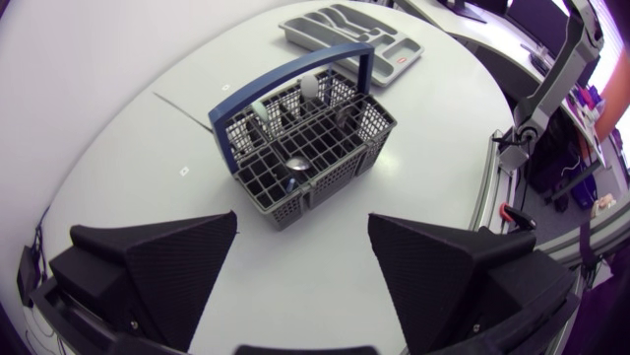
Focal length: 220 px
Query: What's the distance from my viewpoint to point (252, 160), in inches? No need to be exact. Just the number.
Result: 11
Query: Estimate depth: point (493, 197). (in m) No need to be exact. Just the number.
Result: 0.32
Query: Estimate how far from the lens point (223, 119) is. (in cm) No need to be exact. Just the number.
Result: 19
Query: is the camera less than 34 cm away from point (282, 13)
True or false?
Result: False
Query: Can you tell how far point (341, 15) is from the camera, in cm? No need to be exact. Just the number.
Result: 62
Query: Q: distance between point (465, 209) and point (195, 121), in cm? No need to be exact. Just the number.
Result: 60
